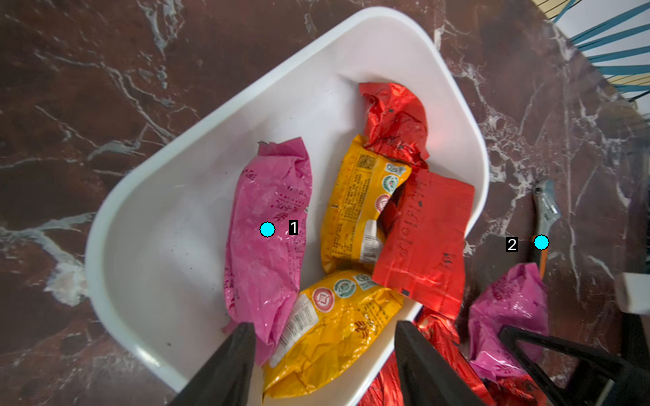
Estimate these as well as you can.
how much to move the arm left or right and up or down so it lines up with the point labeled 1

It needs 3 centimetres to the left and 1 centimetre up.

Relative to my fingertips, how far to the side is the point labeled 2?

Close to 30 centimetres to the right.

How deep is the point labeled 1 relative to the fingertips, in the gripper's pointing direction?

5 centimetres.

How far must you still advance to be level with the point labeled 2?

Estimated 19 centimetres.

